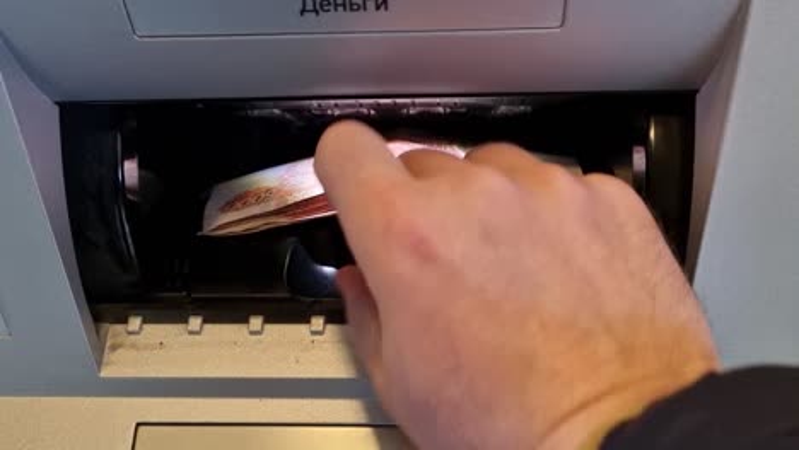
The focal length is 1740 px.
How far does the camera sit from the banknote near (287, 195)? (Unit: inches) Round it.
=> 28 inches
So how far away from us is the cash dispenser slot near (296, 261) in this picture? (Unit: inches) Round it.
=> 29 inches
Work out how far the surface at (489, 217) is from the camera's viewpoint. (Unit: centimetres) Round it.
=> 58 centimetres
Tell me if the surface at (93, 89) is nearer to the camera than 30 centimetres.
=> No
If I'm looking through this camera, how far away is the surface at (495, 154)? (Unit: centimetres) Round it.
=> 61 centimetres
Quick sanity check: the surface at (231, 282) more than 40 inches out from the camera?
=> No
